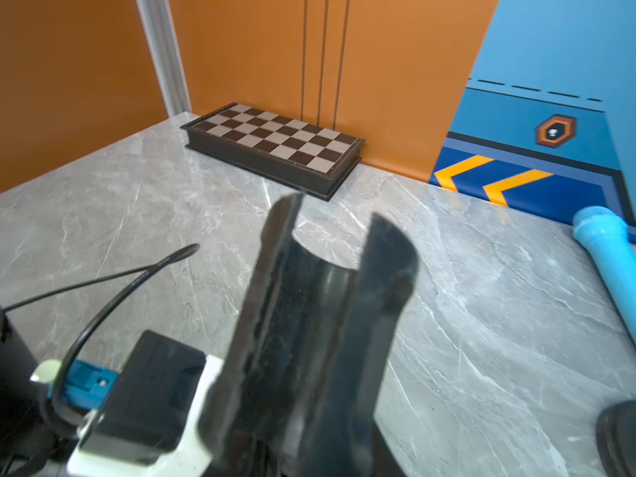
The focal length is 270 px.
Estimate the distance from the camera to the surface at <482, 103>. No need to be exact.
=> 42cm
Determine whether the surface at <20, 208> or the surface at <477, 320> is closer to the camera.
=> The surface at <477, 320>
Compute the norm of the vector from the surface at <94, 141> to the surface at <408, 20>. No need to be exact.
=> 61cm
What depth would a depth sensor at the camera report for the surface at <581, 26>? No need to be exact.
=> 34cm
Please tell me the depth of the surface at <408, 20> as seen from the camera. No need to be exact.
=> 39cm
What is the direct line distance between the surface at <581, 26> and the surface at <20, 208>? No need to be exact.
=> 77cm
Guess how far the surface at <94, 141> is from the lens. No need to be exact.
=> 51cm
Q: distance between the surface at <477, 320> and the surface at <414, 169>? No need to be exact.
=> 30cm
